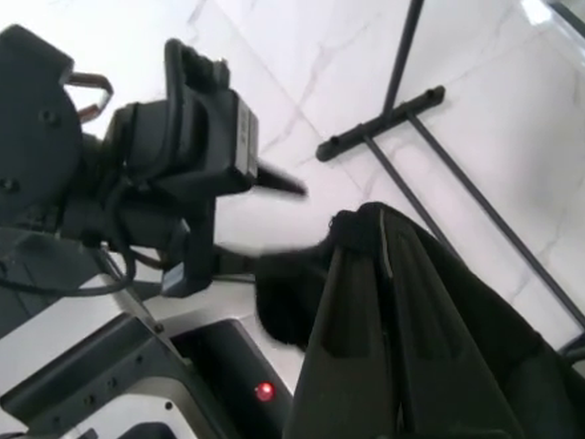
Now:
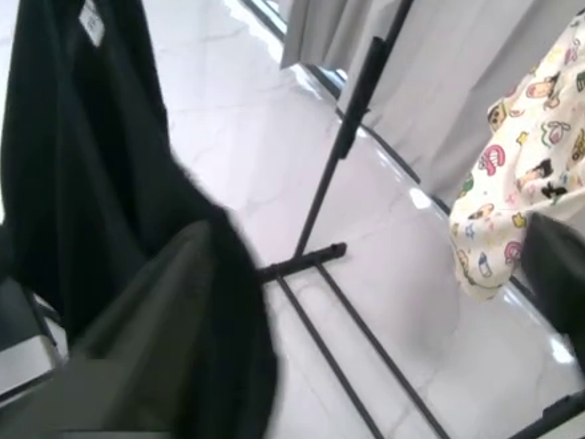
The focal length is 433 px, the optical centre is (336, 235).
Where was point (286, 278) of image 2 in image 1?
[376, 139]
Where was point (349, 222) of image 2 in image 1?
[445, 59]
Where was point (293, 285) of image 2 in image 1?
[384, 146]
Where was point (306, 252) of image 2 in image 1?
[397, 104]
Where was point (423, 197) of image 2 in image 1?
[541, 8]
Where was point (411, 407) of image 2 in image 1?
[530, 275]
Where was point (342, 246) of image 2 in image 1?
[439, 91]
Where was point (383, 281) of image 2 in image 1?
[492, 129]
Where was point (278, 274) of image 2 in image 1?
[366, 136]
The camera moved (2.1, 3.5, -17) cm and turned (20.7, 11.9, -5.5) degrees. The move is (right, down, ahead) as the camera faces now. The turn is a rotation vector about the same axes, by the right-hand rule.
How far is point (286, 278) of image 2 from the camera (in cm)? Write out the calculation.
Same point in image 1: (376, 139)
Lens distortion: small
Corrected for the turn = (376, 139) rotated by (-20.7, -11.9, 5.5) degrees = (286, 298)
Shift in y = 298 - 278 = 20 px
Pixels from centre = 298 - 235 = 63 px
Depth = (focal length * move down - pixels from centre * move ahead) / shift = (433 * 3.5 - 63 * (-17)) / 20 = (1515.5 - (-1071)) / 20 = 2586.5 / 20 = 129.3 cm
